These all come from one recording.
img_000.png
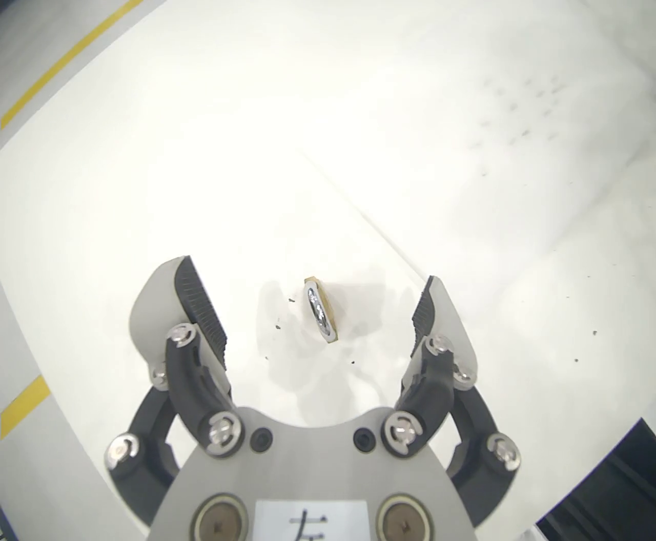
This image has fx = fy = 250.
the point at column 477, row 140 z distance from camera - 19.2 centimeters
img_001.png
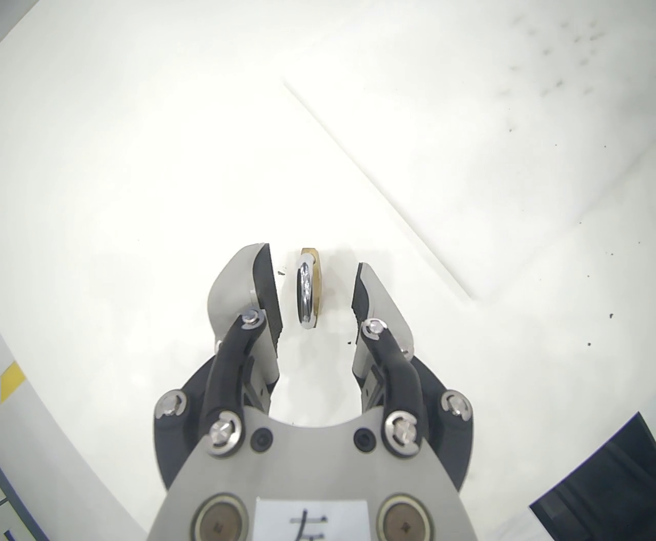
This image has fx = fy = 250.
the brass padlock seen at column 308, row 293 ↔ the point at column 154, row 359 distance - 14.4 centimeters
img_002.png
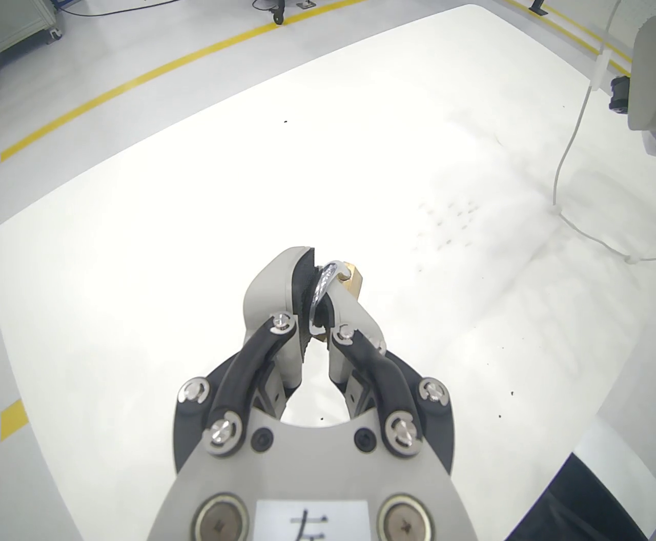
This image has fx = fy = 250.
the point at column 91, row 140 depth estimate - 128.8 centimeters
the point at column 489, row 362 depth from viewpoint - 24.3 centimeters
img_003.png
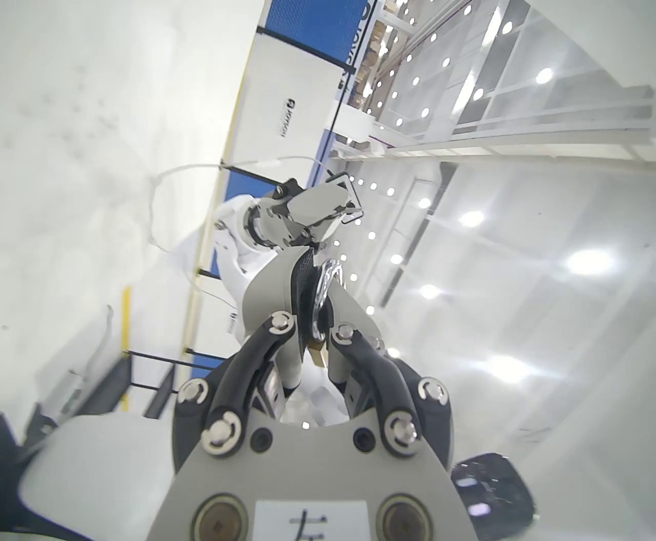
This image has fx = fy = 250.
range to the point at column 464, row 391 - 609.0 centimeters
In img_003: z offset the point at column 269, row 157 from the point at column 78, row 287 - 265.2 centimeters
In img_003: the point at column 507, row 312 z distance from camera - 549.1 centimeters
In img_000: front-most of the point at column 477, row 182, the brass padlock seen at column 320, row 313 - The brass padlock seen at column 320, row 313
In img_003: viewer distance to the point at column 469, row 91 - 641.5 centimeters
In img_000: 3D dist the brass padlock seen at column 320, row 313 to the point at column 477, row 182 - 16.6 centimeters
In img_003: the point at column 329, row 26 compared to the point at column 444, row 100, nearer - The point at column 329, row 26
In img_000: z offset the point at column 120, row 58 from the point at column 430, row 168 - 3.2 centimeters
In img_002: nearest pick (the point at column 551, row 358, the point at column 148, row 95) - The point at column 551, row 358
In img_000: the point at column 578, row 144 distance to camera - 18.6 centimeters
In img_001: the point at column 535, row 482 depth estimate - 17.0 centimeters
